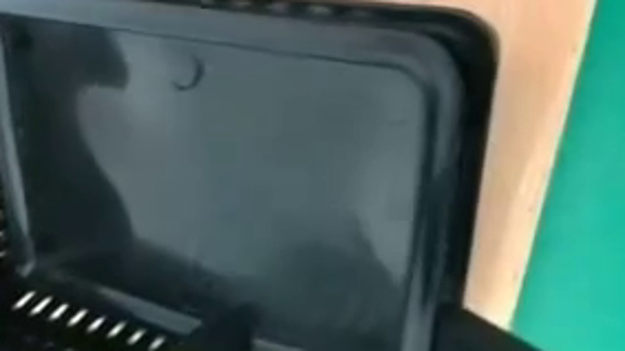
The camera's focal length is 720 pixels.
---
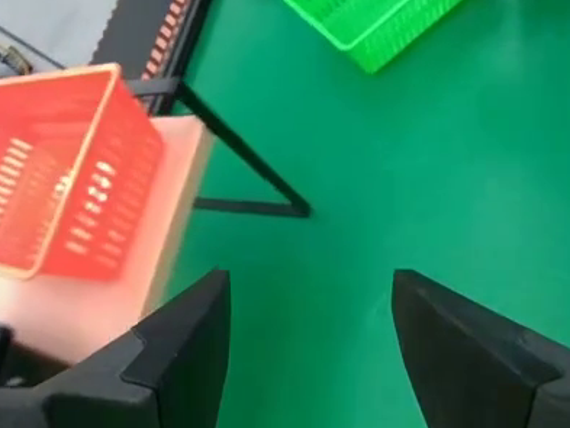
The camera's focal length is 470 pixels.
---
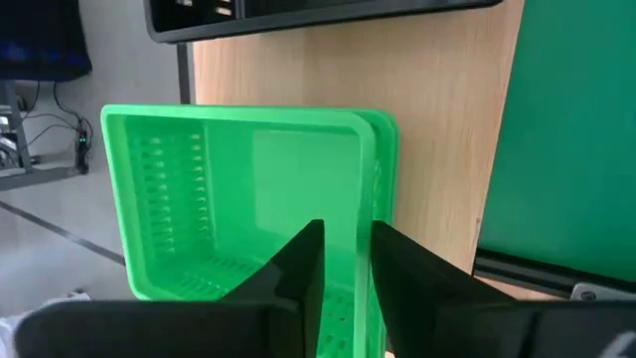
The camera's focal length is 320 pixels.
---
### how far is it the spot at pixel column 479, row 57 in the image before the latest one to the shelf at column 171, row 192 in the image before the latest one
27.8 centimetres

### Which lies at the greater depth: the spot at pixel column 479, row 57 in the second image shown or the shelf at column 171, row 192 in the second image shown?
the spot at pixel column 479, row 57 in the second image shown

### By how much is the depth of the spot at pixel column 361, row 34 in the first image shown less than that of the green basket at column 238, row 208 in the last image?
10.5 centimetres

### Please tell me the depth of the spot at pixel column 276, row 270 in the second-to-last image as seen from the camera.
39.5 centimetres

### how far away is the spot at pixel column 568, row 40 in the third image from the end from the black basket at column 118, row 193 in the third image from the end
13.0 centimetres

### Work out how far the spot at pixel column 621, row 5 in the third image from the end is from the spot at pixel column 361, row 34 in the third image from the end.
21.3 centimetres

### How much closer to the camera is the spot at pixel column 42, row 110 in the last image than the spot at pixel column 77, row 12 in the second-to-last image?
36.9 centimetres

